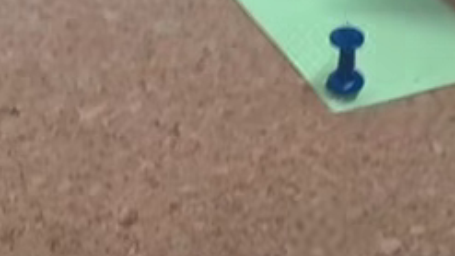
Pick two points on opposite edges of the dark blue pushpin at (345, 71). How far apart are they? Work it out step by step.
Physical span ≈ 1.4 cm
Edges: (345, 26), (345, 98)
Apparent span = 98 − 26 = 72 px
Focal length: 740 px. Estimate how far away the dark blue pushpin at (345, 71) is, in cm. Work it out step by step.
Distance from the camera = focal length × physical span / apparent span = 740 × 1.4 / 72 = 14.4 cm
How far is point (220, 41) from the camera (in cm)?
16.1
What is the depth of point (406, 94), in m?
0.153
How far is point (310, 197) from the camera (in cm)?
12.9
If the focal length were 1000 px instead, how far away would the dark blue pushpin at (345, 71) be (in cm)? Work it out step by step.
Distance from the camera = focal length × physical span / apparent span = 1000 × 1.4 / 72 = 19.4 cm
